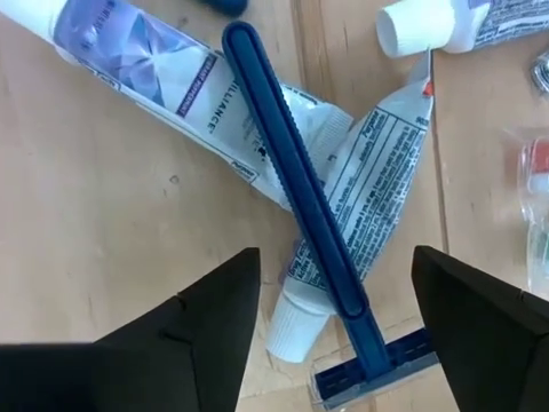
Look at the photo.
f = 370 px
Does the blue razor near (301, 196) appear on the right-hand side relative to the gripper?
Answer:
No
